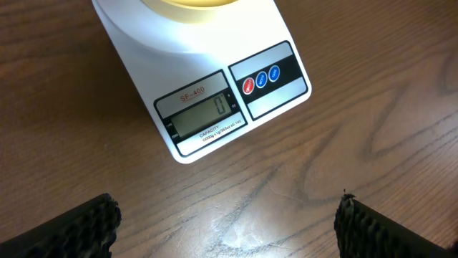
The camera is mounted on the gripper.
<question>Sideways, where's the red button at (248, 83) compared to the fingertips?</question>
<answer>right 0.7 inches</answer>
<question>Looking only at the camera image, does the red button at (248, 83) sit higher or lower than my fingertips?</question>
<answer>higher</answer>
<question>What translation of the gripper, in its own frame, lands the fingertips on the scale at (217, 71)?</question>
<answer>left 0.5 inches, up 1.1 inches, forward 5.4 inches</answer>
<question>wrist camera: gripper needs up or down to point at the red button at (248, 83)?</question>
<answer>up</answer>
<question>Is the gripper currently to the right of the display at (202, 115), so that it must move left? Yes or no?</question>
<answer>yes</answer>
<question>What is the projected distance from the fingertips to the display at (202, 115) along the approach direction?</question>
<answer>~4.7 inches</answer>
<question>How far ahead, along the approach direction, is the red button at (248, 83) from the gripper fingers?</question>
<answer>~5.6 inches</answer>
